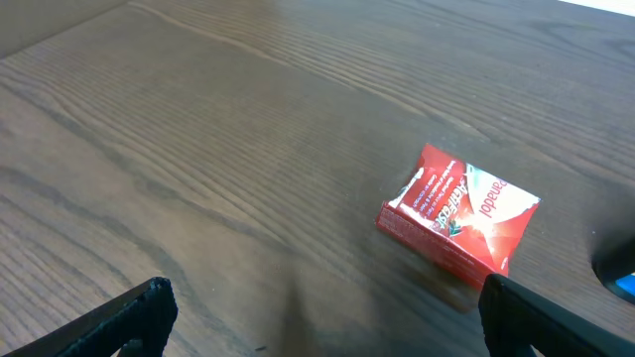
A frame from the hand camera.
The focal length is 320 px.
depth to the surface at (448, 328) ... 8 inches
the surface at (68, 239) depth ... 9 inches
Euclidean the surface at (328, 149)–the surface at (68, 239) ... 8 inches
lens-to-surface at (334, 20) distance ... 17 inches
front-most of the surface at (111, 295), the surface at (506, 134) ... The surface at (111, 295)
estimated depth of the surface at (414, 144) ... 11 inches
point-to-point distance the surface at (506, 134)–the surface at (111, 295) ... 13 inches
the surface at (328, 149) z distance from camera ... 11 inches
